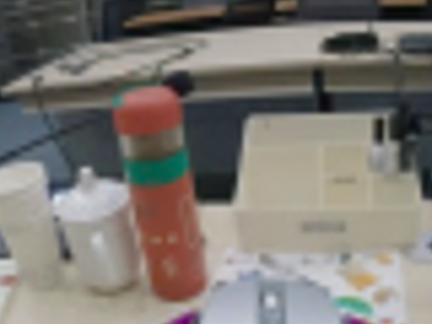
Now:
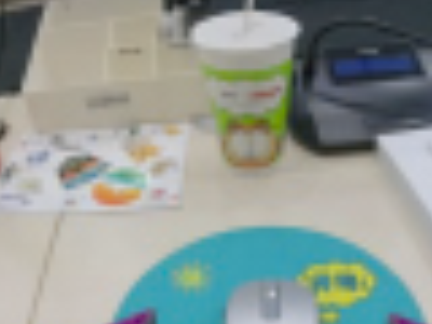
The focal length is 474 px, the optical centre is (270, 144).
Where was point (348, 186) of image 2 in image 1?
out of view
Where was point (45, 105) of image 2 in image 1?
[255, 224]
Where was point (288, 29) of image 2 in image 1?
out of view
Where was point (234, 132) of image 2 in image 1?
out of view
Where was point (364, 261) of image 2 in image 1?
out of view
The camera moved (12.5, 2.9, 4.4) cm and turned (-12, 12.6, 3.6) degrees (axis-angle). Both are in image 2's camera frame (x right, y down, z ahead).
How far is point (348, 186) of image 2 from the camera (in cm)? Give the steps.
Match in image 1: out of view, so can't triangulate
Estimated depth ~ 43.1 cm
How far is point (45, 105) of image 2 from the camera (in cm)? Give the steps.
Match in image 1: (255, 224)
Lens distortion: too large to triangulate
Estimated depth ~ 50.4 cm
